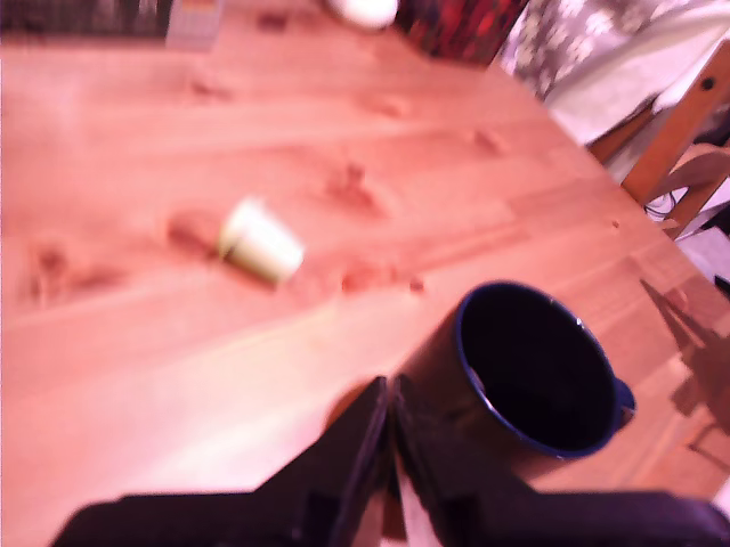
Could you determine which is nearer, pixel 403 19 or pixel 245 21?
pixel 245 21

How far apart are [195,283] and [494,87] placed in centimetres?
45.6

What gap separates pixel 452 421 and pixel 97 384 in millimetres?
160

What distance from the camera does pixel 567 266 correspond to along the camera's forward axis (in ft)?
1.520

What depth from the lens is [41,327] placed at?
0.240m

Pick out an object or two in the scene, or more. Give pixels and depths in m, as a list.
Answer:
- wooden table (138, 343): 0.256 m
- navy coffee mug (537, 370): 0.261 m
- single coffee capsule (260, 242): 0.298 m

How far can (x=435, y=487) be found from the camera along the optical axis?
80mm

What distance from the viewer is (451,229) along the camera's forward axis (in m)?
0.418

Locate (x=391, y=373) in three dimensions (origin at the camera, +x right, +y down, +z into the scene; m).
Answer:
(0.016, 0.060, 0.314)

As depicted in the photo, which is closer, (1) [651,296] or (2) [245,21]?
(2) [245,21]

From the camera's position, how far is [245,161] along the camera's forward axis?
0.357 m

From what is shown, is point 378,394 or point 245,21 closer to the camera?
point 378,394

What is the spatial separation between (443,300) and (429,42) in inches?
13.13

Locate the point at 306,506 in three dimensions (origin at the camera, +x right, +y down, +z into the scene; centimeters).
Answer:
(-0.6, 2.5, 5.7)

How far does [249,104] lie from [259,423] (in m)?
0.245

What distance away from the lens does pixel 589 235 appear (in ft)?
1.675

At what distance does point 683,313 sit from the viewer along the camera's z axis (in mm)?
506

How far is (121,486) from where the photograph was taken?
220mm
